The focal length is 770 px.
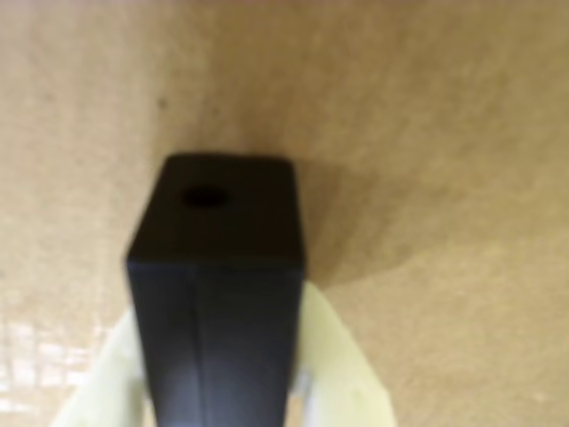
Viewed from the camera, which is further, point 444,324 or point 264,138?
point 444,324

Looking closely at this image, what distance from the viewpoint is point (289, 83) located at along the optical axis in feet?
0.278

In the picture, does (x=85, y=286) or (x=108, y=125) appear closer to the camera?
(x=108, y=125)

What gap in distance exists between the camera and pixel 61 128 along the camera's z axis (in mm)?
88

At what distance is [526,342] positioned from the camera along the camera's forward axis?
0.123 metres

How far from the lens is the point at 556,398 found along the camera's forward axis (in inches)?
5.20

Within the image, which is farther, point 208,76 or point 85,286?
point 85,286

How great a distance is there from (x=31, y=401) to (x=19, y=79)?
2.81 inches

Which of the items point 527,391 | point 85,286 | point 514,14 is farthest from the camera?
point 527,391

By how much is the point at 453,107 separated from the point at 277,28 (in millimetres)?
24

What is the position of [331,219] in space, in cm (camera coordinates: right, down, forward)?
(0.6, 0.2, 10.3)

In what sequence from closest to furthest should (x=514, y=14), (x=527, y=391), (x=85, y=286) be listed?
(x=514, y=14) → (x=85, y=286) → (x=527, y=391)

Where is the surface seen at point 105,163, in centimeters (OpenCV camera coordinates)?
(-2.2, -0.5, 9.2)

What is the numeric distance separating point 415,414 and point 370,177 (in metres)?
0.058

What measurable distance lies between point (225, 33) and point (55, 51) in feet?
0.059

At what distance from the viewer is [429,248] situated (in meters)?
0.108

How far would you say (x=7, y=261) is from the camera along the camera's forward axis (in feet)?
0.346

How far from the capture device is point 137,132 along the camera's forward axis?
0.089 metres

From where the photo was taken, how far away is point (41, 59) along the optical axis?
0.082 meters

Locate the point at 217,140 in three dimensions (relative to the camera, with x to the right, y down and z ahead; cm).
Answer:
(-0.8, -0.7, 9.0)

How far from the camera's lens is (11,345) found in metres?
0.121
